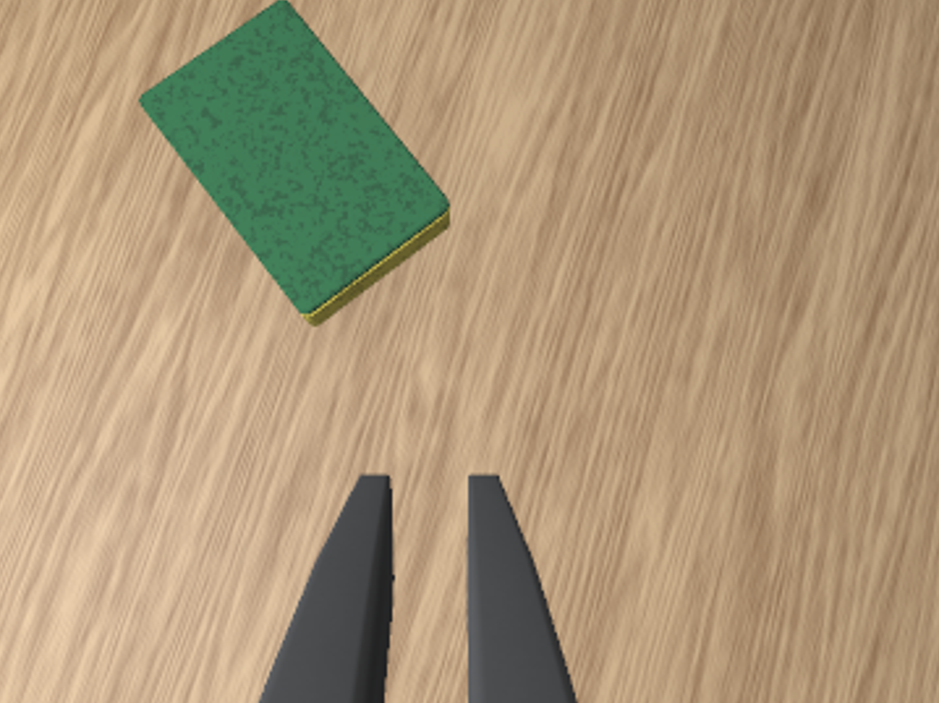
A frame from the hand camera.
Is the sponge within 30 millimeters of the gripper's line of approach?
No.
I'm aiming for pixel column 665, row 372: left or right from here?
right
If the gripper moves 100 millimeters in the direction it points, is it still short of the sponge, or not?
Yes.
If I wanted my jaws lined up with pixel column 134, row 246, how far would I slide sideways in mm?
left by 124
